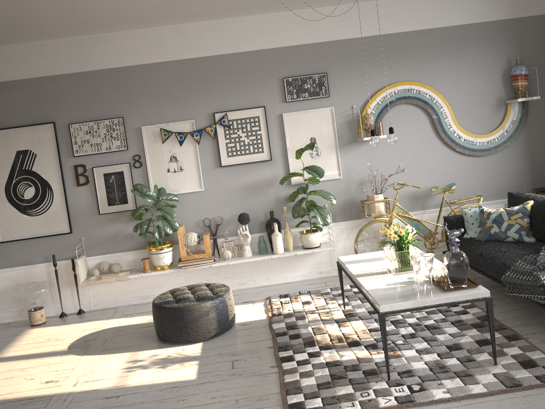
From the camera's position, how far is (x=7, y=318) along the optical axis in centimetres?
593

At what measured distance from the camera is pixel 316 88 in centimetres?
584

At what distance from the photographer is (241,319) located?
5020mm

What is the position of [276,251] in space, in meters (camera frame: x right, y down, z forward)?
(0.04, 0.50, 5.75)

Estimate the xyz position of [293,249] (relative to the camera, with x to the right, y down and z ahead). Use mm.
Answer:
(227, 496, 5885)

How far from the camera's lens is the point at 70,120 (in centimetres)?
574

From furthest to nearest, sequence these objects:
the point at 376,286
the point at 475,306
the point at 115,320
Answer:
1. the point at 115,320
2. the point at 475,306
3. the point at 376,286

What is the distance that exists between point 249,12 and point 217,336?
10.9ft

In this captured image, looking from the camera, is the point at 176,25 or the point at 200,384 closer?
the point at 200,384

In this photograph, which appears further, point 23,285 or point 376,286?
point 23,285

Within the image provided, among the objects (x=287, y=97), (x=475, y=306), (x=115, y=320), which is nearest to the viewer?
(x=475, y=306)

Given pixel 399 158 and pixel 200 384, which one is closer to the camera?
pixel 200 384

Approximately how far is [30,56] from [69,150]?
1.09 meters

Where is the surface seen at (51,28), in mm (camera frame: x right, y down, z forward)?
(-2198, -1745, 5152)

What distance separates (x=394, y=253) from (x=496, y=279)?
1.19 meters

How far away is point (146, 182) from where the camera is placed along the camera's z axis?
5865 millimetres

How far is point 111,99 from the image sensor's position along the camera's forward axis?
18.8 feet

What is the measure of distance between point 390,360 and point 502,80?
381 cm

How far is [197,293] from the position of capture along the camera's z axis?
15.7ft

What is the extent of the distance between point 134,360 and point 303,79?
336 cm

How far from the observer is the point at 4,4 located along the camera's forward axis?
422 cm

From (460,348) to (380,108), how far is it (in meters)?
2.96

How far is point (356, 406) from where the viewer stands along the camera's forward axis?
10.4ft
